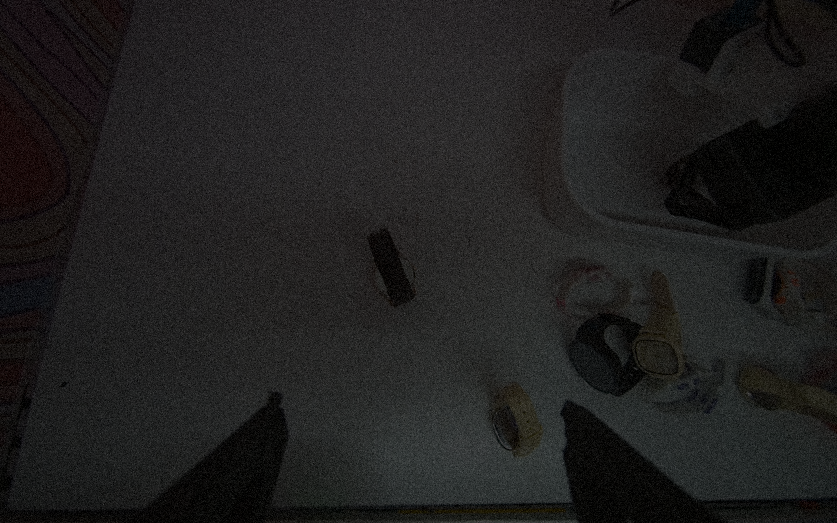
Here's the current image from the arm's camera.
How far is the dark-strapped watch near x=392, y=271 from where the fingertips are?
140 mm.

